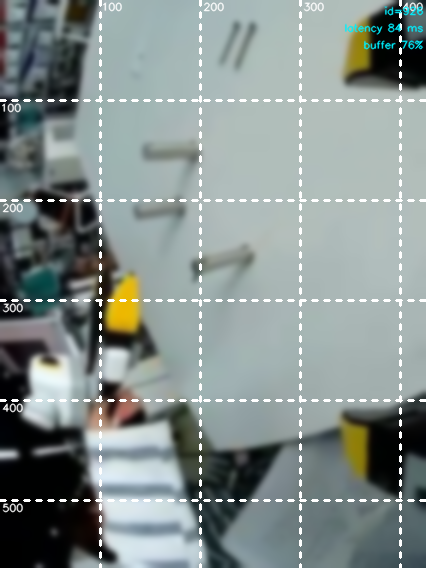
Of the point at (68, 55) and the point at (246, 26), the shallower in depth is the point at (246, 26).
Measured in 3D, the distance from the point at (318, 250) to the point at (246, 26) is 8.8 inches.
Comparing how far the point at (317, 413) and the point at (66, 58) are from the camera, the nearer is the point at (317, 413).
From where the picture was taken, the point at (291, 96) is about 7.2 inches away.
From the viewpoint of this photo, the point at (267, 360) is 11.8 inches away.
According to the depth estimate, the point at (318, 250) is 8.3 inches from the camera.
